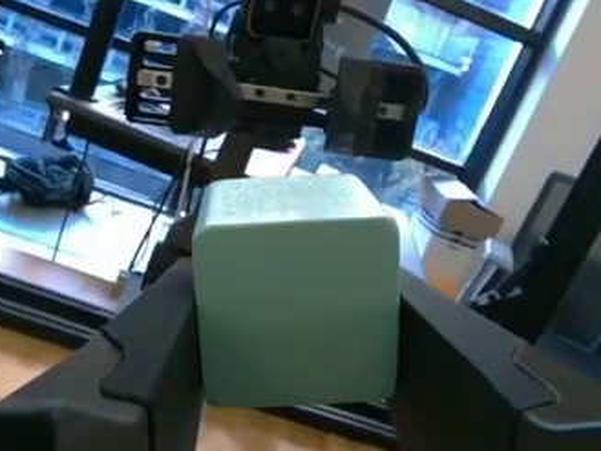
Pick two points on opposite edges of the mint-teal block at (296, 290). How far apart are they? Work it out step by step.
Real size ≈ 3.0 cm
Edge pixels: (196, 290), (399, 290)
Apparent size = 399 − 196 = 203 px
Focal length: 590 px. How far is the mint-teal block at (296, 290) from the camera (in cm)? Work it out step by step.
Distance = focal length × real size ÷ apparent size = 590 × 3.0 ÷ 203 = 8.7 cm
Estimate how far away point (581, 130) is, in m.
3.005
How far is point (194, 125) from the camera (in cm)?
39.1
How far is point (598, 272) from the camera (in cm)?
225.6
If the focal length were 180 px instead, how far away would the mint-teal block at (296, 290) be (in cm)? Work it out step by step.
Distance = focal length × real size ÷ apparent size = 180 × 3.0 ÷ 203 = 2.7 cm
